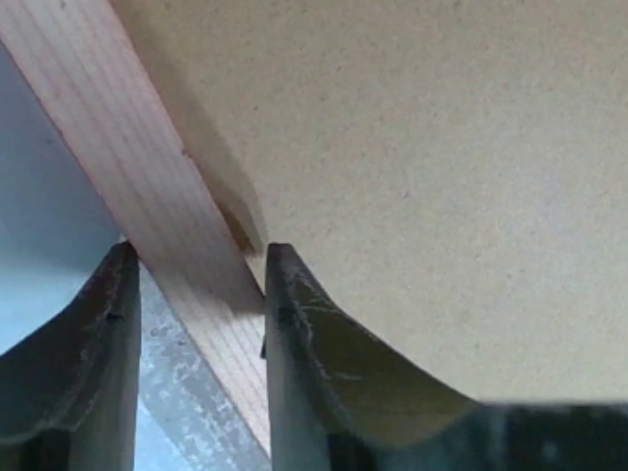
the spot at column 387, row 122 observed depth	16.8 cm
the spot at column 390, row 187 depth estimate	17.9 cm
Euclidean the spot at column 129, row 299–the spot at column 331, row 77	6.7 cm
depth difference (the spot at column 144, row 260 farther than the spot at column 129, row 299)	3.4 cm
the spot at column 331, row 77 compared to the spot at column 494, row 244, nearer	the spot at column 331, row 77
